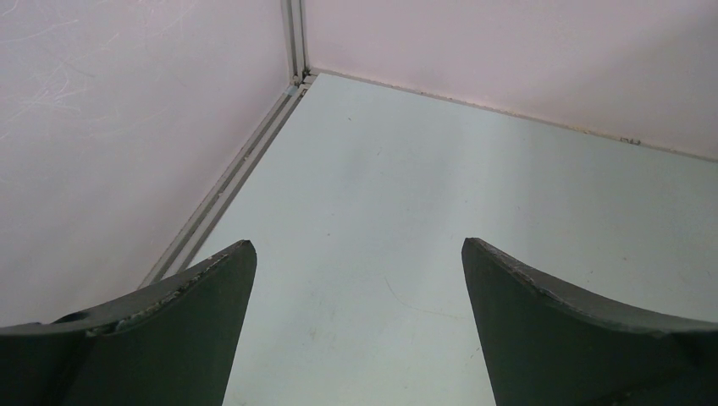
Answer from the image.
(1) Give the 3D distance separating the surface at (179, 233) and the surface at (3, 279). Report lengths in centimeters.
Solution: ~21.5 cm.
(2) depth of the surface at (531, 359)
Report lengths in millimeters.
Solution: ~90 mm.
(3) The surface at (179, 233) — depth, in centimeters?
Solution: ~51.7 cm.
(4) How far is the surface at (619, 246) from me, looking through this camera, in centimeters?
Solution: ~48.5 cm.
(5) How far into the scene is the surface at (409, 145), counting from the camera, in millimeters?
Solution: ~583 mm.
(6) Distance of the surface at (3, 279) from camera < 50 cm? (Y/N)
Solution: Y.
